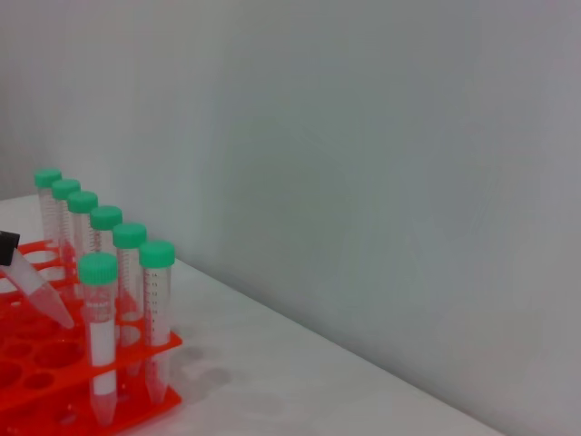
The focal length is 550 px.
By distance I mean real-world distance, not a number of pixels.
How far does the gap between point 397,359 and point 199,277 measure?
9.18 inches

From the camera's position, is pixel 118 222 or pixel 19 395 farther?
pixel 118 222

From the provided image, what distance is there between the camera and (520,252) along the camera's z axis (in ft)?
1.18

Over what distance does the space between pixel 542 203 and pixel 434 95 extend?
0.10 meters

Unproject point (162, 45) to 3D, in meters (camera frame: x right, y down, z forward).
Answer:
(-0.130, -0.168, 0.537)

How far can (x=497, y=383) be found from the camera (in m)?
0.40

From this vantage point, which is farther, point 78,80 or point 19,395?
point 78,80

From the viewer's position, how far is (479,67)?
0.35 meters

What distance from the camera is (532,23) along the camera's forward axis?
1.058 feet

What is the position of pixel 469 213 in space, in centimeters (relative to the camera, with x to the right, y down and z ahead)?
(11.8, -0.4, 37.6)

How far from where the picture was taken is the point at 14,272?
0.36 meters

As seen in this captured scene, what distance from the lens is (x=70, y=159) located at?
28.00 inches

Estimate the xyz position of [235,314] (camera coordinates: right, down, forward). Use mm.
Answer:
(-57, 90, 516)

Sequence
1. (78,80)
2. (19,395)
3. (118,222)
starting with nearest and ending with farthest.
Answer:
1. (19,395)
2. (118,222)
3. (78,80)

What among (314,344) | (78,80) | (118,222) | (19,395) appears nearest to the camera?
(19,395)

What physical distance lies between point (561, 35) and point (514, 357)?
211 mm

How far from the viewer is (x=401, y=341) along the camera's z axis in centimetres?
44.4

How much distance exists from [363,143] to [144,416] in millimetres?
248

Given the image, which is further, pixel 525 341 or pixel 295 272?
pixel 295 272

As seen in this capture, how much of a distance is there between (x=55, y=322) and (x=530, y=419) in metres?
0.34

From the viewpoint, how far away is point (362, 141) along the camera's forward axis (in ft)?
1.37

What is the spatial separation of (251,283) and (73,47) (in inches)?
13.73

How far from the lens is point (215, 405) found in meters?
0.40
